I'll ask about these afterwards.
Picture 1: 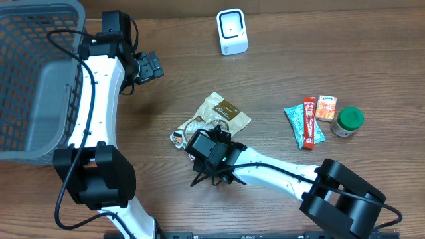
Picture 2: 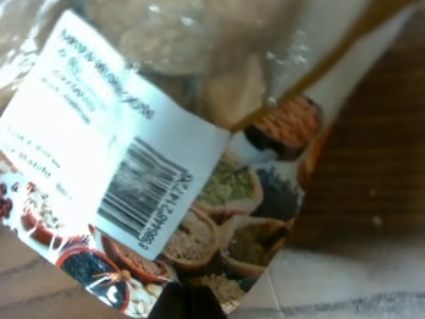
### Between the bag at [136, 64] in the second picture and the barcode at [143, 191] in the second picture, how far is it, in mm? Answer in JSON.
{"result_mm": 26}

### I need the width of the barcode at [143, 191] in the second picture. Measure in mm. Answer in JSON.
{"result_mm": 11}

